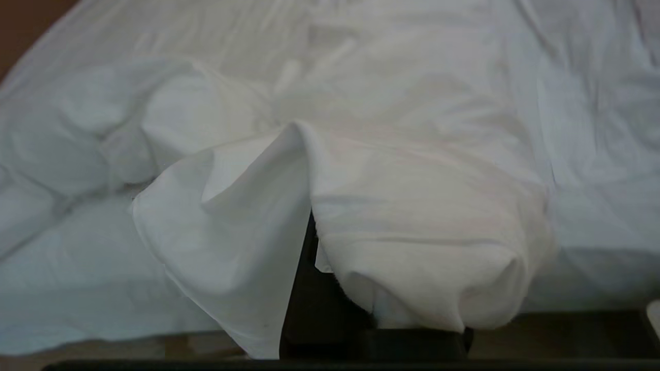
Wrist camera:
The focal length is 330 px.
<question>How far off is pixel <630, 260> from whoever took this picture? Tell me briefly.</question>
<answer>41 centimetres.</answer>
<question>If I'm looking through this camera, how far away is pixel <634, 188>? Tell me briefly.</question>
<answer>Close to 41 centimetres.</answer>
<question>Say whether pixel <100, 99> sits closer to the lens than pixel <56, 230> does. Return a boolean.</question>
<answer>true</answer>
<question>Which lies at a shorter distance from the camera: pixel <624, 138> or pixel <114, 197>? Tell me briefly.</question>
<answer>The nearer one is pixel <624, 138>.</answer>
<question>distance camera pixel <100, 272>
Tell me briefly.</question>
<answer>The depth is 60 centimetres.</answer>
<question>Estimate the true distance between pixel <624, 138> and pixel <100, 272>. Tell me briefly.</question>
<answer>I get 84 centimetres.</answer>
